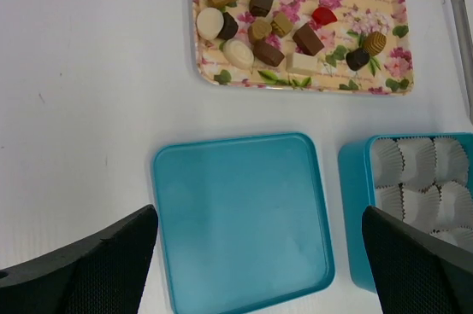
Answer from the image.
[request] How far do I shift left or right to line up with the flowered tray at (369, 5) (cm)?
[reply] 14.8 centimeters to the right.
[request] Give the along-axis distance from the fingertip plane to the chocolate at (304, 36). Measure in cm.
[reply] 29.8 centimeters.
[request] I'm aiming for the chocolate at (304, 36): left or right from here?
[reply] Right.
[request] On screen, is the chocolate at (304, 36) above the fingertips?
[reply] Yes.
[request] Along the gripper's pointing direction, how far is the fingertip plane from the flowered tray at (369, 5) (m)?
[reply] 0.389 meters.
